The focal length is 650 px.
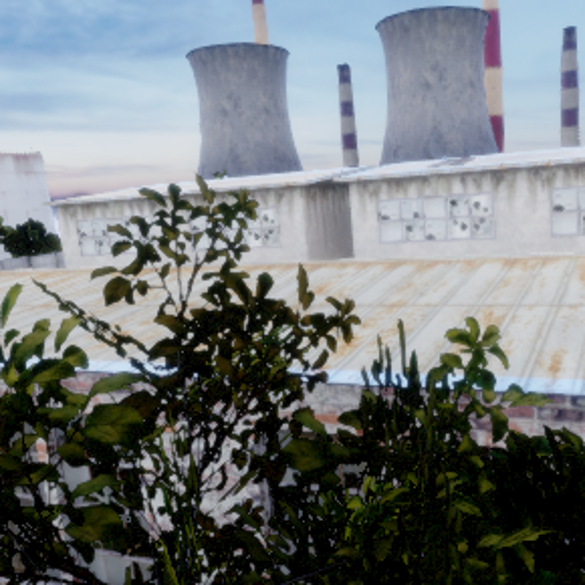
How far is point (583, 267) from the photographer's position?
1066cm

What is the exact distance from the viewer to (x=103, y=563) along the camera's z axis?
11.5 m

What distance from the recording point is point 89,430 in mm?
2867

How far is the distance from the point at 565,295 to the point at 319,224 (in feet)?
83.3

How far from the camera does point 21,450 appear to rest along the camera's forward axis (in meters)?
3.08

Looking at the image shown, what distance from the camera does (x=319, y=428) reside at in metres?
2.66

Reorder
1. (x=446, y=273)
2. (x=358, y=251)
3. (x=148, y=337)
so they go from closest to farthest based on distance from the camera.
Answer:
(x=148, y=337) < (x=446, y=273) < (x=358, y=251)

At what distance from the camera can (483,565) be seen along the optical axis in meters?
2.01

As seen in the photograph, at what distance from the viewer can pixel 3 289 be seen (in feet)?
54.1

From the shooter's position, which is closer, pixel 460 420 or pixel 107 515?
pixel 460 420

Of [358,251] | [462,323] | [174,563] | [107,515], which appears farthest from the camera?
[358,251]

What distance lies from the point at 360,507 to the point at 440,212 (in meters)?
42.9

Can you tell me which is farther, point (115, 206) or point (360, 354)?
point (115, 206)

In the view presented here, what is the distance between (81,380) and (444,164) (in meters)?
27.2

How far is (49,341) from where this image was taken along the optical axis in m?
11.1

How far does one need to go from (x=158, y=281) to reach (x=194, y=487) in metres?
12.3

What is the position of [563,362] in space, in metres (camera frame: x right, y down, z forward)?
(3.06, 0.79, 6.87)

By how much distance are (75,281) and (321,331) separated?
43.9 feet

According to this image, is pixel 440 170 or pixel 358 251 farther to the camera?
pixel 358 251

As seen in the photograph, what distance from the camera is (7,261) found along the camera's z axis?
67004 mm

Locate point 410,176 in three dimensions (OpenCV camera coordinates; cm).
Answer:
(557, -527, 2968)

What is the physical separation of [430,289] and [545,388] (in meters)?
4.56

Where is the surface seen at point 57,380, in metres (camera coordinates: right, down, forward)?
(-1.07, 0.42, 3.16)
